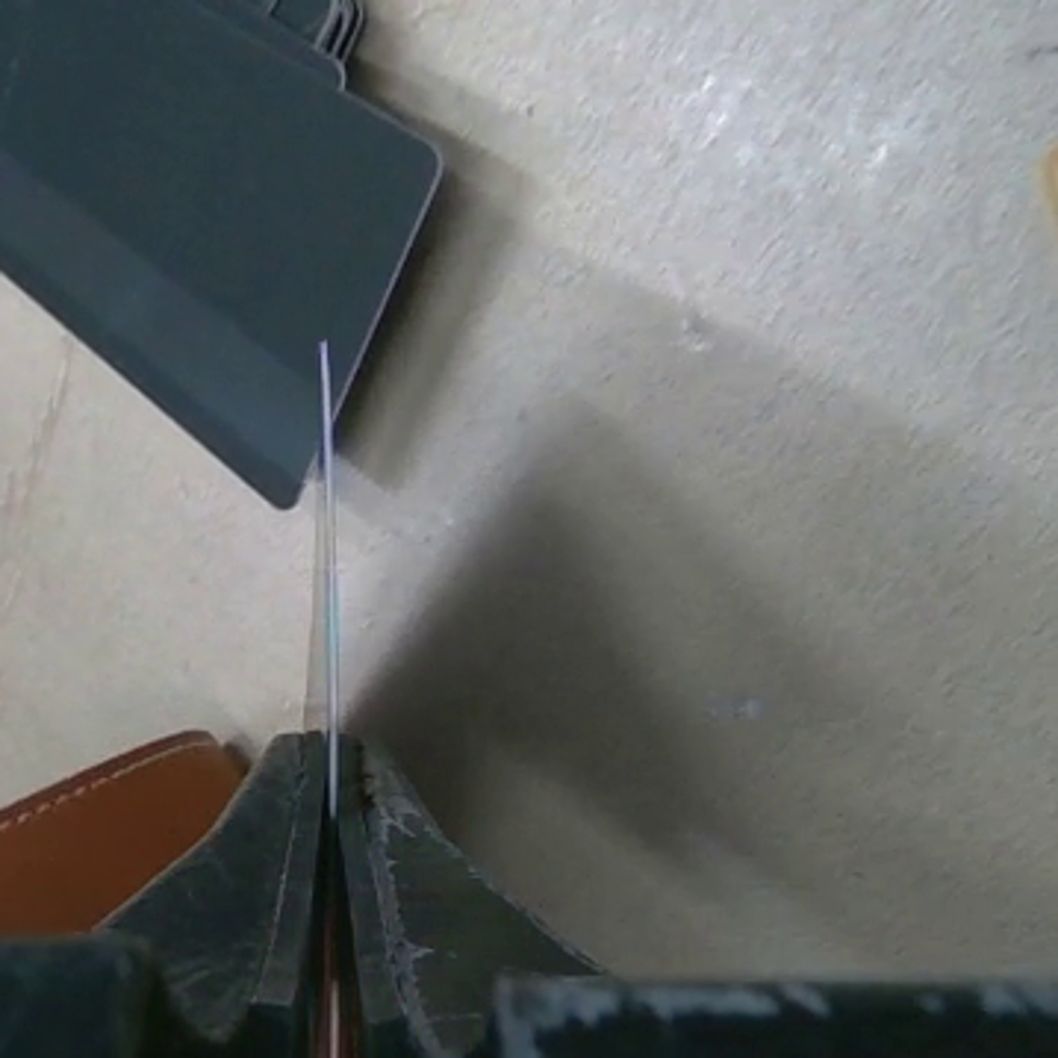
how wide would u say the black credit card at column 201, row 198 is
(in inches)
approx. 2.1 in
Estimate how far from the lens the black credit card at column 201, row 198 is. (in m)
approx. 0.182 m
